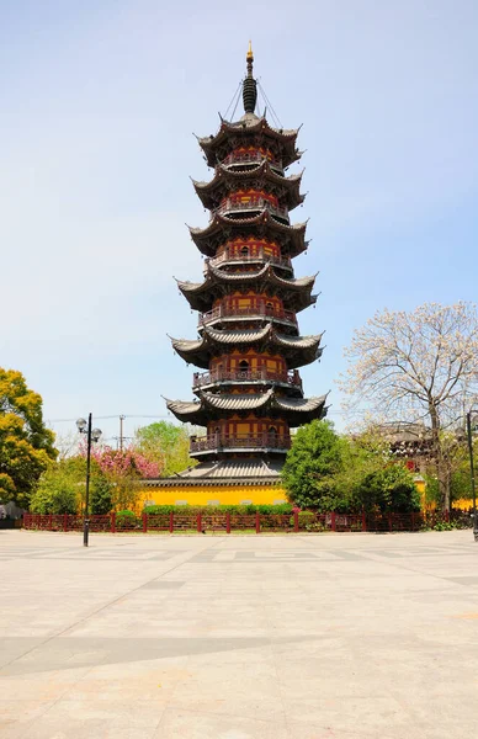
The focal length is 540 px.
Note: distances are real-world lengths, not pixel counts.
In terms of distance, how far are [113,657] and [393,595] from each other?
5.63 metres

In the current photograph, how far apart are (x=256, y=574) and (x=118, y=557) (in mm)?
6749

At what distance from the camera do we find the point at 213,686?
4754mm

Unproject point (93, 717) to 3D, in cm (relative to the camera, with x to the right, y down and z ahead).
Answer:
(-109, 260, 407)

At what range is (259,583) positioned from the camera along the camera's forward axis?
11.5 m

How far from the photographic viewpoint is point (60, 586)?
11062 mm

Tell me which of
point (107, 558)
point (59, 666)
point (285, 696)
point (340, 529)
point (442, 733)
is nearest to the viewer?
point (442, 733)

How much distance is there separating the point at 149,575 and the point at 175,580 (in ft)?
3.97

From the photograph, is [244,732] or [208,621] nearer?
[244,732]

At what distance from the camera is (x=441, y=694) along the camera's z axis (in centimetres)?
452

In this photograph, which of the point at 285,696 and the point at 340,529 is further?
the point at 340,529

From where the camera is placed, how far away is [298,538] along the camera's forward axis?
1034 inches

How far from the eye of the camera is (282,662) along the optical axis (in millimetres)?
5504

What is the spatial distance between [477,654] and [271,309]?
113 feet

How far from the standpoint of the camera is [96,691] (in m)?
4.65

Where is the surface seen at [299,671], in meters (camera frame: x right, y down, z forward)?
(0.58, 2.86, 5.16)

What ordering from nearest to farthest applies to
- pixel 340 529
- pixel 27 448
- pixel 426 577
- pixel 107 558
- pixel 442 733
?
1. pixel 442 733
2. pixel 426 577
3. pixel 107 558
4. pixel 340 529
5. pixel 27 448

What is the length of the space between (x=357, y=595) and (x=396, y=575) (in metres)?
3.16

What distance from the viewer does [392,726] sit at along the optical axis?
12.7 feet

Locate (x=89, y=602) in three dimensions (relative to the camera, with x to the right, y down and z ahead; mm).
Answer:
(-2509, 3913, 9133)

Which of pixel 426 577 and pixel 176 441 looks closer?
pixel 426 577

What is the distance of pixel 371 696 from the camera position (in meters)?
4.46

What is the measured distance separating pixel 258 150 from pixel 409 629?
136 feet
